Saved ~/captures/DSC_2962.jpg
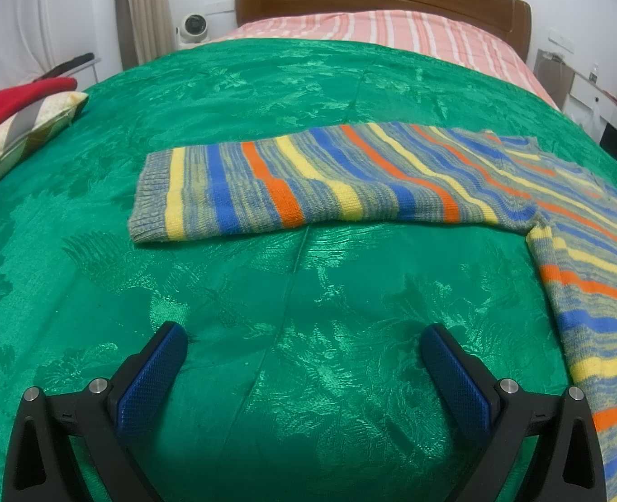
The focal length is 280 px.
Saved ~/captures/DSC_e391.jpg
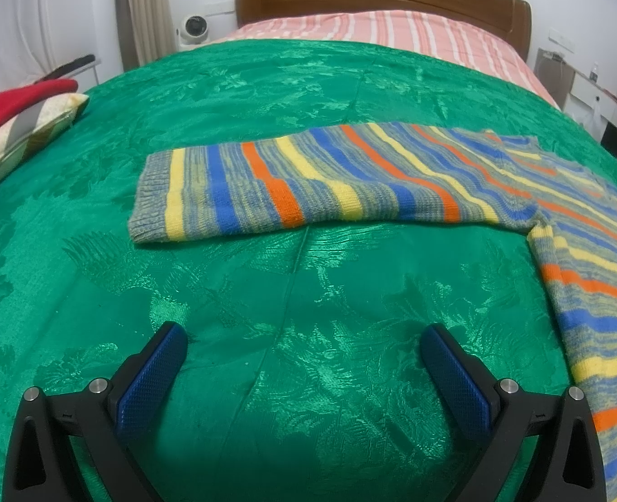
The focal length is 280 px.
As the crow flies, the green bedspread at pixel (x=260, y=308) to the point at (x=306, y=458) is 0.058 metres.
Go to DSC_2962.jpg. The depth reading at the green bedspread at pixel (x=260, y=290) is 0.111 metres.
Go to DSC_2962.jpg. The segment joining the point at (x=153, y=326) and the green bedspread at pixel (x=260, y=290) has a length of 0.047 metres.
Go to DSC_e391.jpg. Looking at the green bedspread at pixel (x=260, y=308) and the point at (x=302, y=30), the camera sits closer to the green bedspread at pixel (x=260, y=308).
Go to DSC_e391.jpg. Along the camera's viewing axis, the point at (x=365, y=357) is 0.094 metres out.
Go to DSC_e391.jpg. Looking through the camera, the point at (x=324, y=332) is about 0.100 metres away.
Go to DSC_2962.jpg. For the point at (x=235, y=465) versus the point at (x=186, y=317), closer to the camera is the point at (x=235, y=465).
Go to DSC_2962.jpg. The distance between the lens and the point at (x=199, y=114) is 0.237 metres.
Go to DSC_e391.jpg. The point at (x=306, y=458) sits 0.071 metres from the camera.
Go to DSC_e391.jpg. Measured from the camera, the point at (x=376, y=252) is 0.124 metres away.
